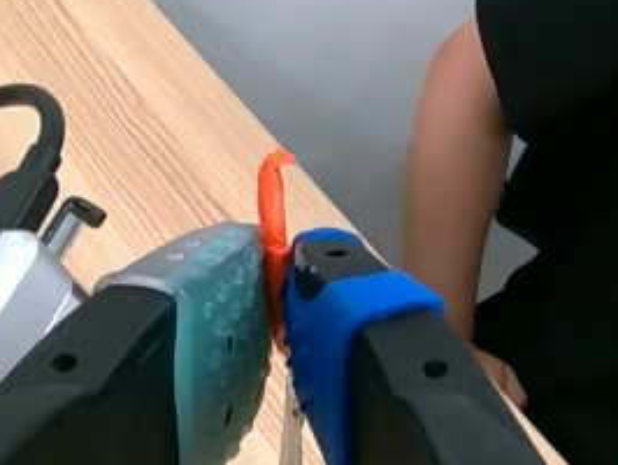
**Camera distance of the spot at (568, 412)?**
The camera is 70.5 centimetres from the spot at (568, 412).

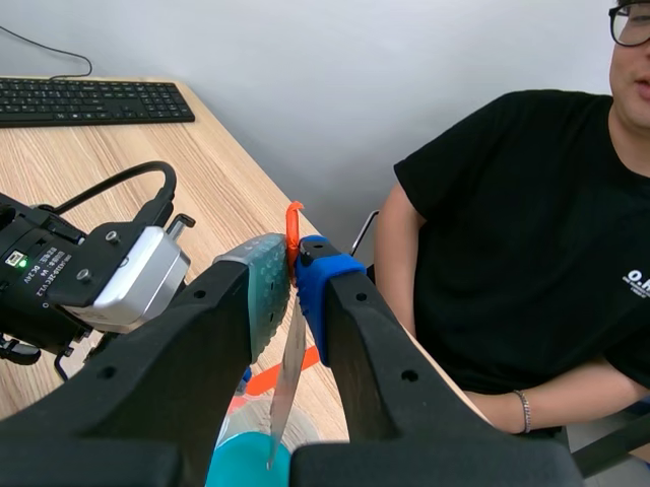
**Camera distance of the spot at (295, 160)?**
The camera is 91.9 centimetres from the spot at (295, 160).

